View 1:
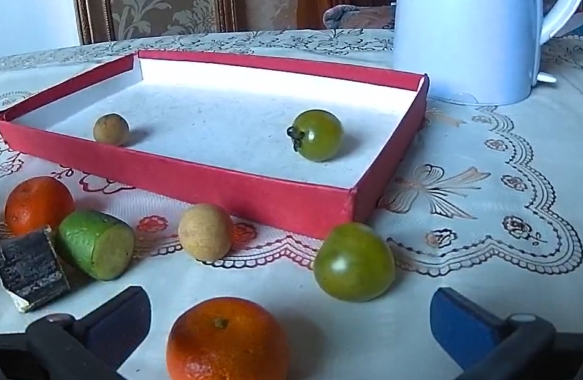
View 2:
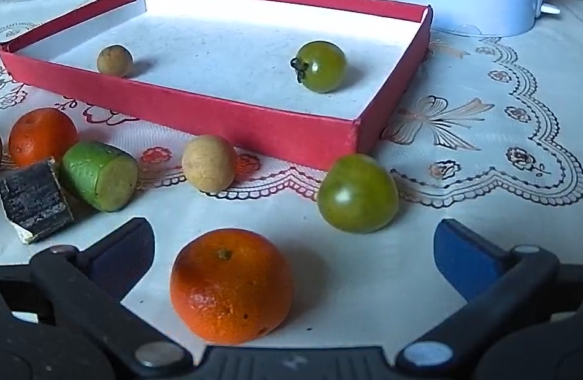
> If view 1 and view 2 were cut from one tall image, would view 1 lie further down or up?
Up.
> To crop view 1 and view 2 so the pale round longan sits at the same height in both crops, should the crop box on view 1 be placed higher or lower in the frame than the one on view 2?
Lower.
